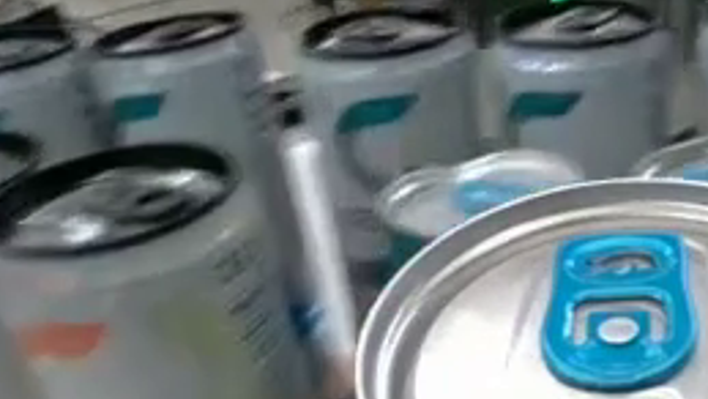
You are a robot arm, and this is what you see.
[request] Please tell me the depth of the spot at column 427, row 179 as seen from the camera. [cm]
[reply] around 24.9 centimeters
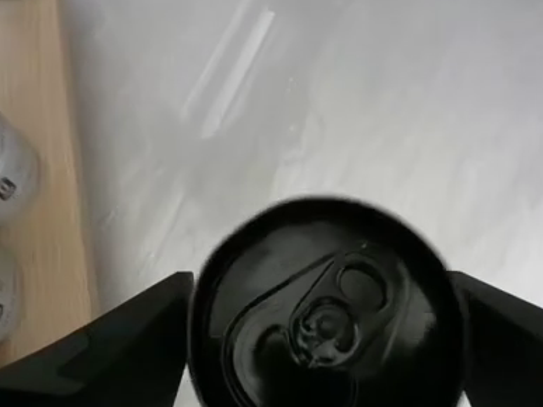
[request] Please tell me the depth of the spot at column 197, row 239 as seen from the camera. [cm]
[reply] around 25.2 centimeters
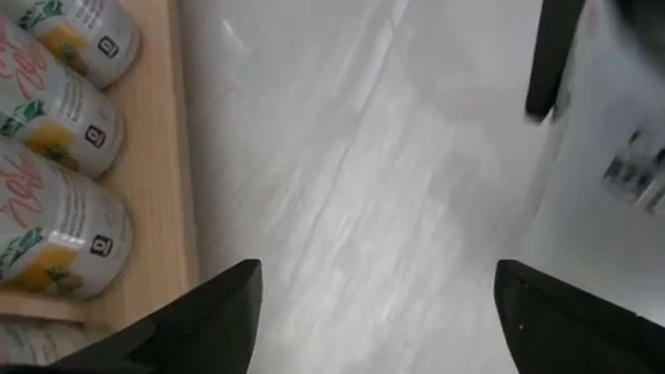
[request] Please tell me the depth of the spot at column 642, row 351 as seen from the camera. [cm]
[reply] around 6.1 centimeters
